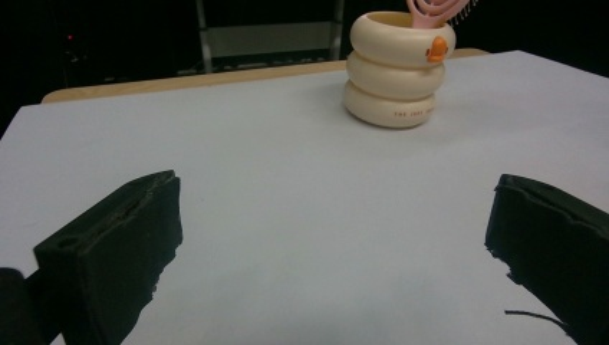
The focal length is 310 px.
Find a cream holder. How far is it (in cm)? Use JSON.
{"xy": [394, 62], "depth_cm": 29.0}
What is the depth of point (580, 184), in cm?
27.1
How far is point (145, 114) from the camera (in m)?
0.337
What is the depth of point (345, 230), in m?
0.217
